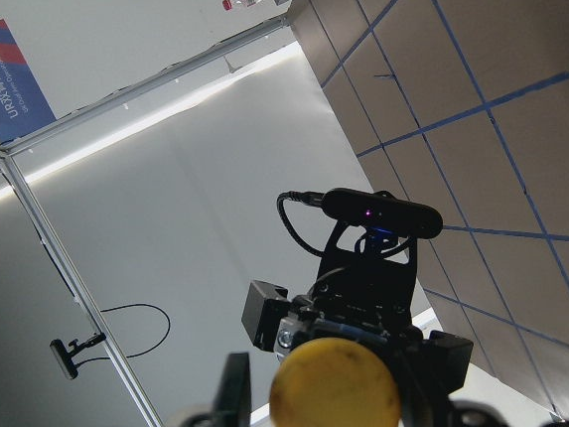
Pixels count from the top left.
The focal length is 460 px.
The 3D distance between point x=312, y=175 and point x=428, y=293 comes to 1.06 meters.
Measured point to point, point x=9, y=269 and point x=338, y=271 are 2.37 meters apart.
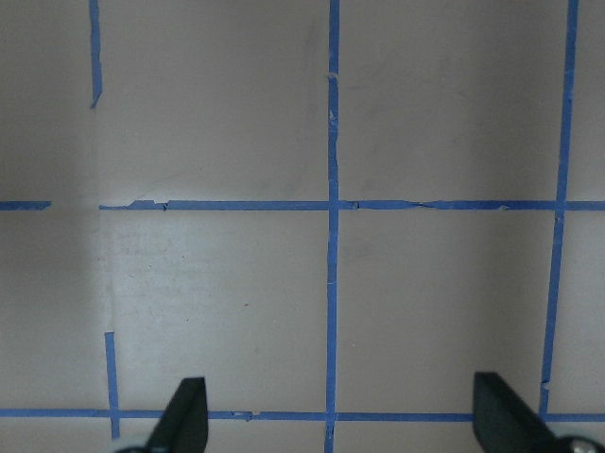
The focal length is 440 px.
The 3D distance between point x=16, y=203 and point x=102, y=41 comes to 0.19 meters.
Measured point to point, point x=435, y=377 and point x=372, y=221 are 0.19 meters apart.
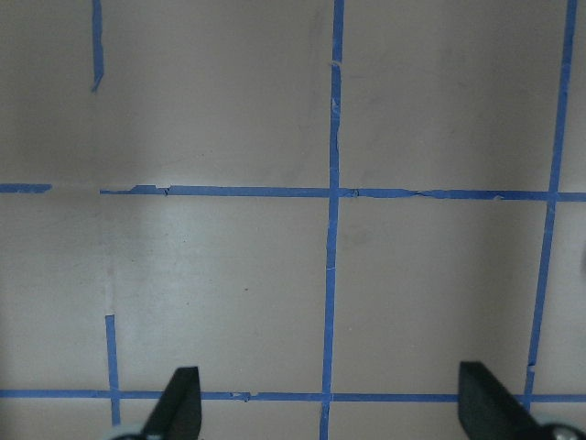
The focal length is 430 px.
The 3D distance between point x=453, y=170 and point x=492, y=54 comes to 0.12 meters.
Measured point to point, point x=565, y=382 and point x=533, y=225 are 0.20 meters apart.
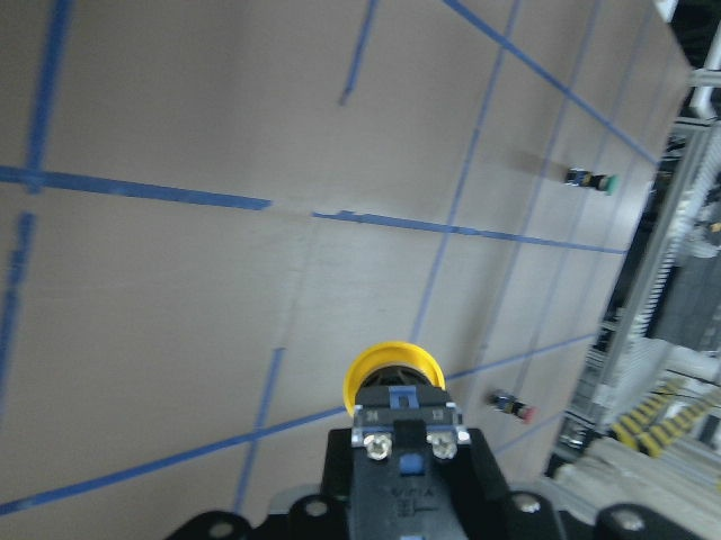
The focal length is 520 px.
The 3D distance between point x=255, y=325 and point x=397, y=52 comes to 0.30 meters.
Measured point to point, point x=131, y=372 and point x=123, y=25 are 0.25 meters apart.
